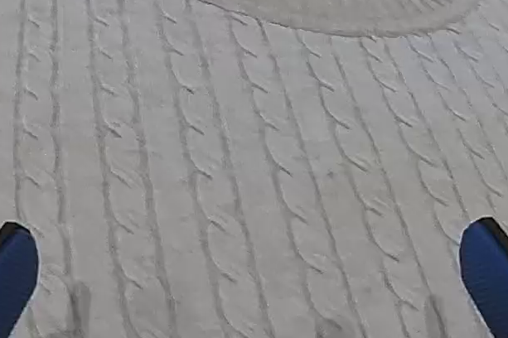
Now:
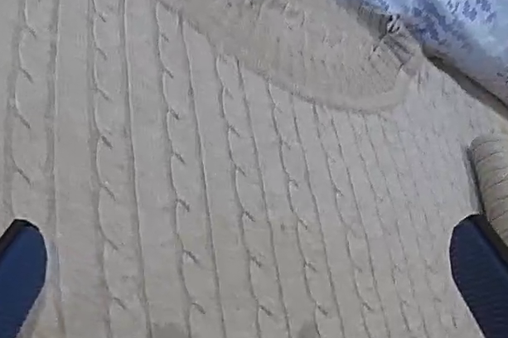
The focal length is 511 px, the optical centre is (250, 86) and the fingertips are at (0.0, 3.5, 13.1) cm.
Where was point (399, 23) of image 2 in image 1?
out of view
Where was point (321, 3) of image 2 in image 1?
out of view
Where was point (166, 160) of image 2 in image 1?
[182, 135]
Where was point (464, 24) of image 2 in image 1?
out of view
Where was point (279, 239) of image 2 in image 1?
[327, 188]
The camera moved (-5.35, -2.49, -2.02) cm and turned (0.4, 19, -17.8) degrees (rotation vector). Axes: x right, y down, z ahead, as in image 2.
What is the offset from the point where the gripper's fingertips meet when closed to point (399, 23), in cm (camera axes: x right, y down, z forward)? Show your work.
Same point in image 1: out of view, so can't triangulate
Depth ≈ 32.2 cm
Right of the camera ≈ 9.7 cm
Down from the camera ≈ -4.1 cm
Offset = (right, down, depth) - fingertips = (9.7, -4.1, 32.2) - (0.0, 3.5, 13.1) = (9.7, -7.6, 19.1) cm
Between the fingers? no
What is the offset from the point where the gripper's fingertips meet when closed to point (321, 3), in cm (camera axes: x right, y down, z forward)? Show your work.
Same point in image 1: out of view, so can't triangulate
Depth ≈ 31.3 cm
Right of the camera = (x - centre x) × depth / focal length = (321 - 250) × 31.3 / 511 = 4.3 cm
Down from the camera = (y - centre y) × depth / focal length = (3 - 86) × 31.3 / 511 = -5.1 cm
Offset = (right, down, depth) - fingertips = (4.3, -5.1, 31.3) - (0.0, 3.5, 13.1) = (4.3, -8.6, 18.2) cm
Between the fingers? no
